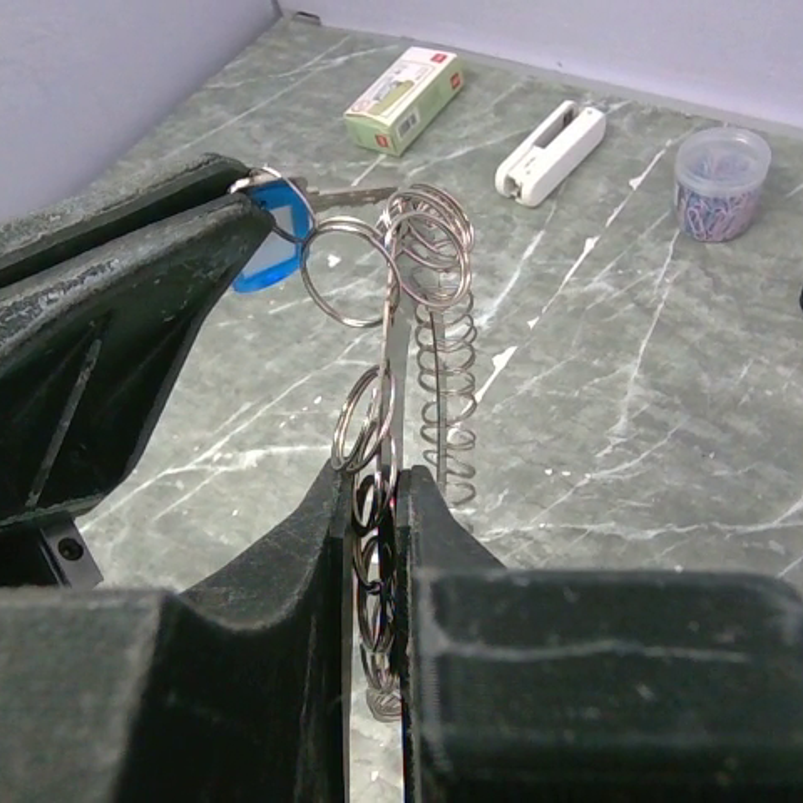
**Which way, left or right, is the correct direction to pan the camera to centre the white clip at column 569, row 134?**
right

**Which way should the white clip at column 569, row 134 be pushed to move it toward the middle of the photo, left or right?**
left

